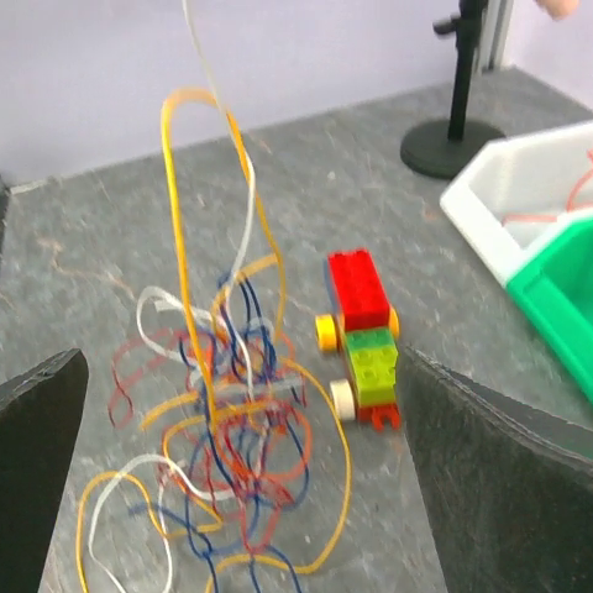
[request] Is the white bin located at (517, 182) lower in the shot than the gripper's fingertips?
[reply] No
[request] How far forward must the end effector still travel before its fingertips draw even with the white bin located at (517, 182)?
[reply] 31 centimeters
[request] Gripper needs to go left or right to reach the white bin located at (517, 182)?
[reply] Right
